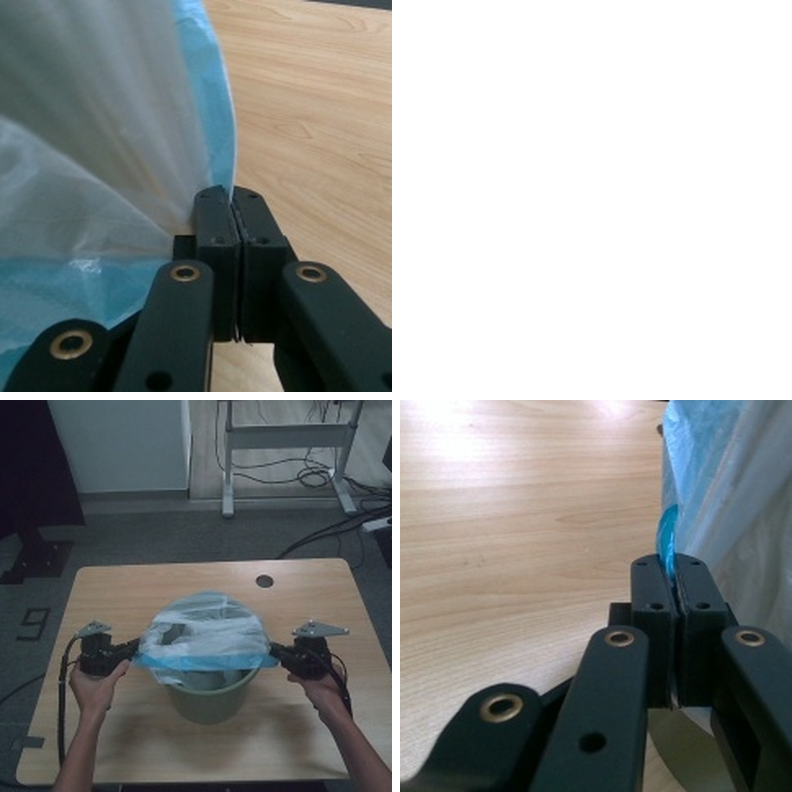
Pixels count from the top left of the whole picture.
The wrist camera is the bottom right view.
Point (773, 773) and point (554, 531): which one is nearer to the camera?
point (773, 773)

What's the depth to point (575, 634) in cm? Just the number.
24.3

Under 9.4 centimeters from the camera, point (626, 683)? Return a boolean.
True

